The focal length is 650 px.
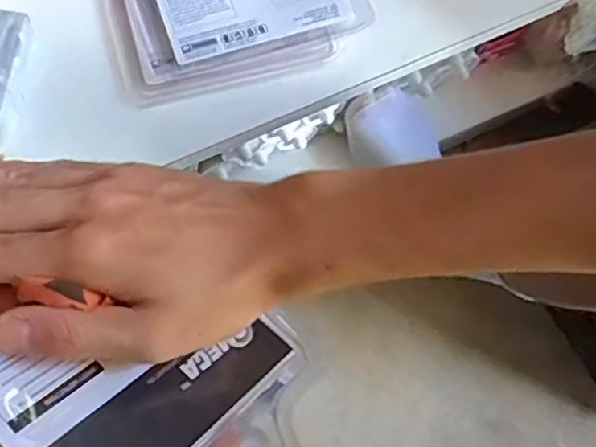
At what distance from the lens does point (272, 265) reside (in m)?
0.268

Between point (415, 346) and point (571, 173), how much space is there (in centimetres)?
53.5

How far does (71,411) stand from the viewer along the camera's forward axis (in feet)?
0.790

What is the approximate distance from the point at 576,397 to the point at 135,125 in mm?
616

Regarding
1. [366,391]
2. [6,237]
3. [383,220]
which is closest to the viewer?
[6,237]

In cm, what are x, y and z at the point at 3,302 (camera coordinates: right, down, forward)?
(-12.4, 3.4, 25.4)

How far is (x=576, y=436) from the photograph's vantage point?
2.586 feet

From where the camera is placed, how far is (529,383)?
2.647ft

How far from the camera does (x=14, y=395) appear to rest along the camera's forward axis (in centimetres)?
23.3

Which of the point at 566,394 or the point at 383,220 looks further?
the point at 566,394

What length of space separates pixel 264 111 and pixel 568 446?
547 mm

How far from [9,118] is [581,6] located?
0.430 m

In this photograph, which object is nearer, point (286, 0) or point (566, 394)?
point (286, 0)

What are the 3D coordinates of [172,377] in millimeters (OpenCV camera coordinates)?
(-55, 67, 275)

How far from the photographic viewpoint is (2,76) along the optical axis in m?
0.403

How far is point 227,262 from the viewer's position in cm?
26.4

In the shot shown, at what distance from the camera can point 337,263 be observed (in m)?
0.270

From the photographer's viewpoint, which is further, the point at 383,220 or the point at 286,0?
the point at 286,0

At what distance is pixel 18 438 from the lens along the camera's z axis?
224 mm

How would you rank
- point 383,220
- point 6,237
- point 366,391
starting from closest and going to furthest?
point 6,237
point 383,220
point 366,391

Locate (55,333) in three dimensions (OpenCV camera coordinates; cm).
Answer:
(-9.4, 4.3, 23.6)

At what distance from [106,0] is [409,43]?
0.224 m

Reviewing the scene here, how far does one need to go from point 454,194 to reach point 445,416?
0.553 metres
